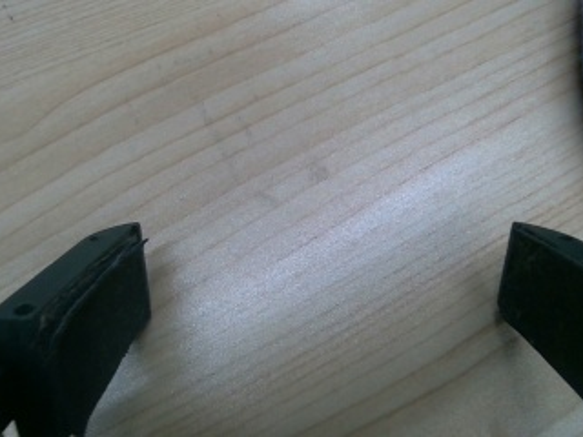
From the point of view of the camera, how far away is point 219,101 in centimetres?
11.5

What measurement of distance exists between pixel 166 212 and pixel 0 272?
4.3 cm

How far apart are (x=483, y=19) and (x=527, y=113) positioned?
0.037m

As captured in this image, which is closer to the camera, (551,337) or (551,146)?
(551,337)

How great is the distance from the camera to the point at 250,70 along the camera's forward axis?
4.70 inches

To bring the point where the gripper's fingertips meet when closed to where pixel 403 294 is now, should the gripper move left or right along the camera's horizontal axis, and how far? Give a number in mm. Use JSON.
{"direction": "right", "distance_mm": 20}

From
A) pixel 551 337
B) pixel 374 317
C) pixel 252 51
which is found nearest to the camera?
pixel 551 337

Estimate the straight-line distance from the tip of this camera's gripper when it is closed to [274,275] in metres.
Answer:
0.020

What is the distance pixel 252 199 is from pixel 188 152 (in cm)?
2.3

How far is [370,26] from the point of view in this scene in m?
0.127

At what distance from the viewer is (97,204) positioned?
0.103 metres

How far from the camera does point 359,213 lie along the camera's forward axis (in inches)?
4.12

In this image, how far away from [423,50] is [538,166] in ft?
0.161

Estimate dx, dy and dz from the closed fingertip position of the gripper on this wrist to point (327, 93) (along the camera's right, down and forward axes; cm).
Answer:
(0.3, -4.4, 0.5)

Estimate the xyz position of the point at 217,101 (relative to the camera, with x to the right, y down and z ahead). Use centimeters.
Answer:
(-2.2, -3.5, 11.5)

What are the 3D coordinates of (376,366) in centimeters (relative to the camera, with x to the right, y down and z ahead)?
(2.0, 3.5, 9.2)

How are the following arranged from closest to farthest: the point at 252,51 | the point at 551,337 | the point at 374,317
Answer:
the point at 551,337
the point at 374,317
the point at 252,51

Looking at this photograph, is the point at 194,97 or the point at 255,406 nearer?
the point at 255,406

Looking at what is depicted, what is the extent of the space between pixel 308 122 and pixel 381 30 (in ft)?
0.139

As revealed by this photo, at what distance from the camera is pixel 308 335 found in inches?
3.69

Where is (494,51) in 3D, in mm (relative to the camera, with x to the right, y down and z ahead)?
(64, -52, 125)

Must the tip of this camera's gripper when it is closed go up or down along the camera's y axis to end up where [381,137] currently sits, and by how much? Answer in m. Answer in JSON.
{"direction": "up", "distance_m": 0.030}

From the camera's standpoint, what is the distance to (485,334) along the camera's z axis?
9.6cm

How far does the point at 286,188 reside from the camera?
0.106m

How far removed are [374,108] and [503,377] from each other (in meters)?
0.077

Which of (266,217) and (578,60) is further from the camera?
(578,60)

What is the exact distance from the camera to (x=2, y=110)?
0.367ft
